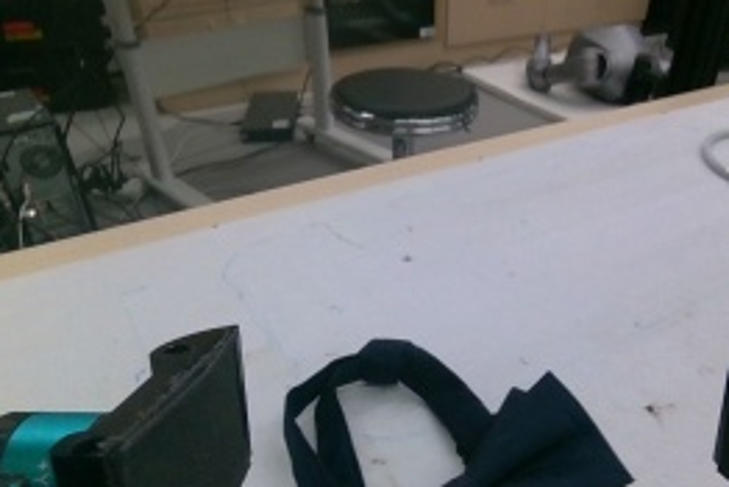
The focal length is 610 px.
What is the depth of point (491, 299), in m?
0.311
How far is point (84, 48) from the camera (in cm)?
213.8
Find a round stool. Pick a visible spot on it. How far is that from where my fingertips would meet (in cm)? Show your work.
Where the fingertips would meet: at (474, 371), depth ≈ 11.4 cm
Round stool: at (399, 101), depth ≈ 120.7 cm
Forward = object depth − fingertip depth = 120.7 − 11.4 = 109.3 cm
Right of the fingertips ≈ -5.8 cm
Down from the fingertips ≈ -46.7 cm
Total distance = √(forward² + right² + down²) = √(109.3² + (-5.8)² + (-46.7)²) = 119.0 cm
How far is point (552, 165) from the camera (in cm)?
44.2
